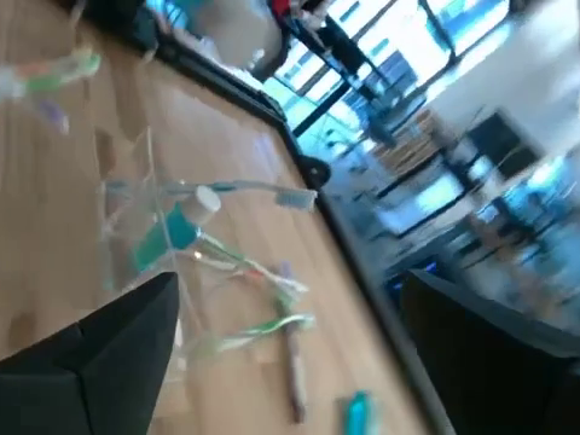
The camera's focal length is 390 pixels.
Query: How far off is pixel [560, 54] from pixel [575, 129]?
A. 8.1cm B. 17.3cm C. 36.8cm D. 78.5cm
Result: D
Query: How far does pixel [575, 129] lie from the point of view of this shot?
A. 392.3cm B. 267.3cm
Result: A
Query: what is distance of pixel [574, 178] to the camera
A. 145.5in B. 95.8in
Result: A
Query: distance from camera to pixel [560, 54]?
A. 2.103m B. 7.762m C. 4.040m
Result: C
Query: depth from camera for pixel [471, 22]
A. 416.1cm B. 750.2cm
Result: A
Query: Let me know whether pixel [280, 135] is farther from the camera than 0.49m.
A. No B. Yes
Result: B
